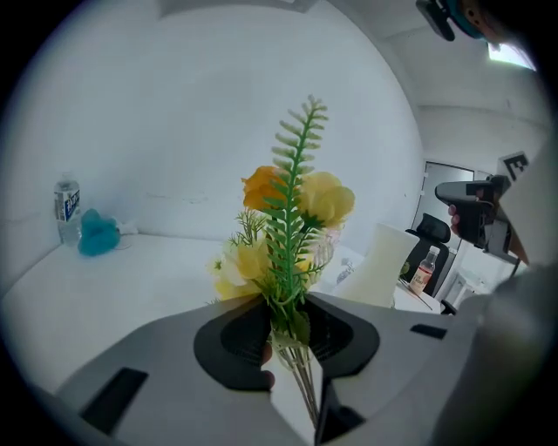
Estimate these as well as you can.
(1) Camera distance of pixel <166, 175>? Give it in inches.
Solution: 11.6
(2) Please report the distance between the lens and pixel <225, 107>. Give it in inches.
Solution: 11.9
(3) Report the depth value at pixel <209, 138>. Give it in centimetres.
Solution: 31.8
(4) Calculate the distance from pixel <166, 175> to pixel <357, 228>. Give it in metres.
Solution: 1.016
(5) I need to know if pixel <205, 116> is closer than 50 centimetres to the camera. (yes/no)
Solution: yes
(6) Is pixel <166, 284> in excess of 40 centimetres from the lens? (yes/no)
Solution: no
